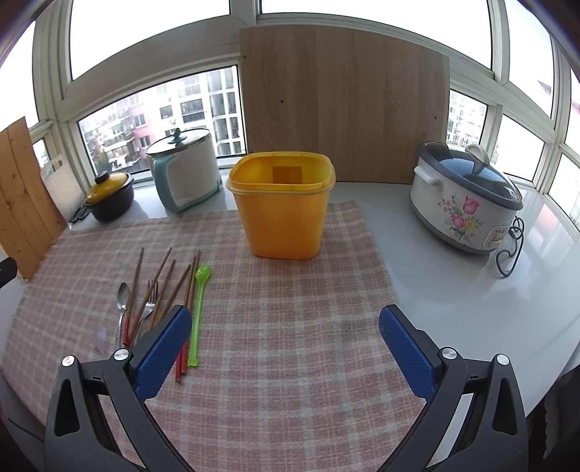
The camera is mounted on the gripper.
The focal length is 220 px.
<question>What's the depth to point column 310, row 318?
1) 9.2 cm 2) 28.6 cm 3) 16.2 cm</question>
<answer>2</answer>
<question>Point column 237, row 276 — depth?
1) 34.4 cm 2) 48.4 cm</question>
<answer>1</answer>
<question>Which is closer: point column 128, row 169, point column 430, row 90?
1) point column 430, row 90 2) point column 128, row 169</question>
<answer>1</answer>
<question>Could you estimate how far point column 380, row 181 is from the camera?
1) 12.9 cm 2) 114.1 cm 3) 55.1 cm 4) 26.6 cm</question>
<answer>3</answer>
